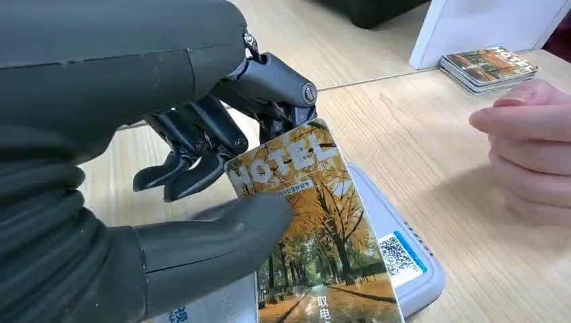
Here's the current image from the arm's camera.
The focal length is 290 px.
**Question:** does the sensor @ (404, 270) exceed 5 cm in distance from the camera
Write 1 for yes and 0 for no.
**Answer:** 1

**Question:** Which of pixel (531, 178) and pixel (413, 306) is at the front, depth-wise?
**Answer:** pixel (413, 306)

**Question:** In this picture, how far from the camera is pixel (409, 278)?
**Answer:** 11.1 cm

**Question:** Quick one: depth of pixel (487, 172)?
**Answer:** 18.1 cm

